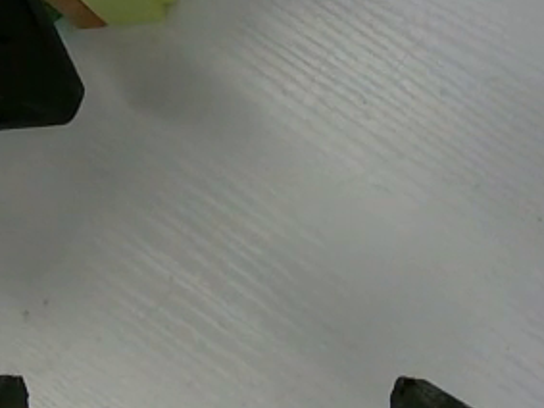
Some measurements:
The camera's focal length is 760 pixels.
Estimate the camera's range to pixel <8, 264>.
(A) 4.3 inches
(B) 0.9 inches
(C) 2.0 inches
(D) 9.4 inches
(D) 9.4 inches
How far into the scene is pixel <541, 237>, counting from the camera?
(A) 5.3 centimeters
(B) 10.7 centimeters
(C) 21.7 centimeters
(C) 21.7 centimeters
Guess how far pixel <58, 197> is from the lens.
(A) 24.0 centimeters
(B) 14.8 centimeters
(A) 24.0 centimeters
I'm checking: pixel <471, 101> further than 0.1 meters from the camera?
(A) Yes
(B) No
(A) Yes
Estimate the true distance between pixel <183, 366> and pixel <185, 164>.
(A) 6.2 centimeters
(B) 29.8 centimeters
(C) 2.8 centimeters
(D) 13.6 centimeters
(A) 6.2 centimeters
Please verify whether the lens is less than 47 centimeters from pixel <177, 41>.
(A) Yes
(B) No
(A) Yes
